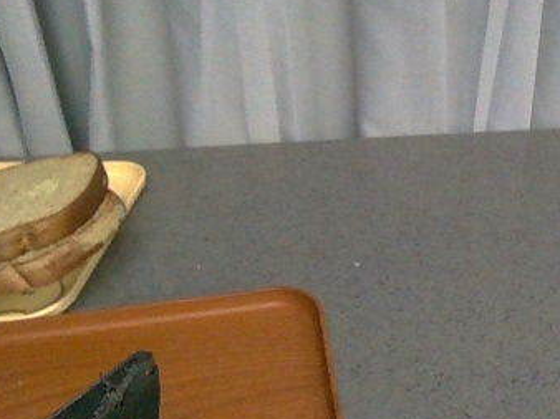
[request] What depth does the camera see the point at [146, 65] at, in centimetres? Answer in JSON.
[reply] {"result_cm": 68.8}
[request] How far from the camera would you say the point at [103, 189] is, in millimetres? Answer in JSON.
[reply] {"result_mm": 529}
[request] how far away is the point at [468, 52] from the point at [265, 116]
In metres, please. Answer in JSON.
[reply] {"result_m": 0.215}
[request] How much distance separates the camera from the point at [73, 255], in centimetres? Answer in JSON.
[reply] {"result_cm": 48.0}
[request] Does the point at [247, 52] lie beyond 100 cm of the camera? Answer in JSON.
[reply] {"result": false}
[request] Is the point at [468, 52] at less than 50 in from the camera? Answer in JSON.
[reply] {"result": true}
